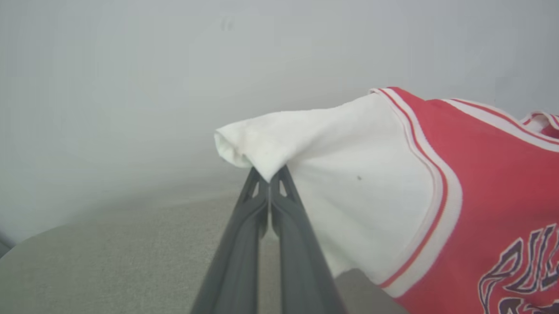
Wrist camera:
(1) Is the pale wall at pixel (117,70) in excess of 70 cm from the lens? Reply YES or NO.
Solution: NO
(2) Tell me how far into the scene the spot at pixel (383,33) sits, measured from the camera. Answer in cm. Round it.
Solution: I'd estimate 43 cm.
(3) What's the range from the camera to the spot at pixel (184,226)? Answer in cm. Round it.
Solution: Somewhere near 36 cm.
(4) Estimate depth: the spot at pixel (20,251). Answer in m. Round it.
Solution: Roughly 0.33 m.
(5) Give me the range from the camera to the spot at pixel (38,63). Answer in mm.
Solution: 374 mm from the camera.
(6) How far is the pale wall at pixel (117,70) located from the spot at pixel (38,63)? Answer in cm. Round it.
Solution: It's about 13 cm.
